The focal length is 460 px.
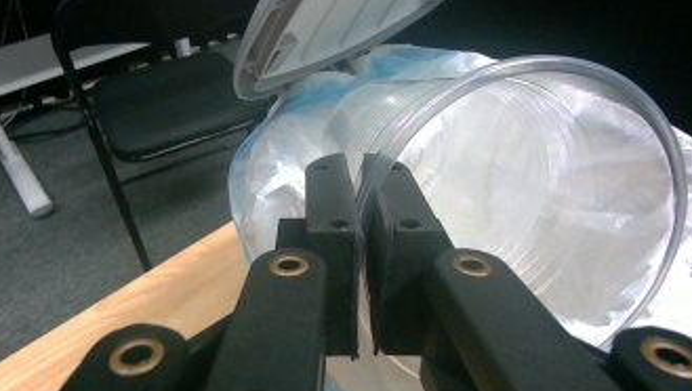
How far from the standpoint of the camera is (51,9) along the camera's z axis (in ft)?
5.00

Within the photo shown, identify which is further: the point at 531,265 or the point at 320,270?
the point at 531,265

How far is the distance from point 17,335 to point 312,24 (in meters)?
1.25

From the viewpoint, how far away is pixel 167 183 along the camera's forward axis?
145.7cm

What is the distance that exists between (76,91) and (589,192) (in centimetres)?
93.4

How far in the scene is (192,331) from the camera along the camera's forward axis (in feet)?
1.38

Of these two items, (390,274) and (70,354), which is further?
(70,354)

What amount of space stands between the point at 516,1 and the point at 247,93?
3.672 feet

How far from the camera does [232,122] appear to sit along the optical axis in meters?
1.02

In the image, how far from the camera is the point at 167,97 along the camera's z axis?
106.4 cm

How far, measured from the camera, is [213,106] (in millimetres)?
1035

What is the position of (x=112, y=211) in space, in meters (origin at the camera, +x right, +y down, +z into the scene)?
(-0.739, 0.050, 1.392)

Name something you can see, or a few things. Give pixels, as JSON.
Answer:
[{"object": "clear plastic cup", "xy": [539, 200]}]

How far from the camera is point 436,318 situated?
0.08 m

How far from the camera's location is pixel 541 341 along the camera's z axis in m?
0.06

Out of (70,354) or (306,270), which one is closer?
(306,270)

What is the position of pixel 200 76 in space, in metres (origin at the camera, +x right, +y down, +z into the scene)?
(-0.374, -0.306, 1.141)

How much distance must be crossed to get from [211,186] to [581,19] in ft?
3.65
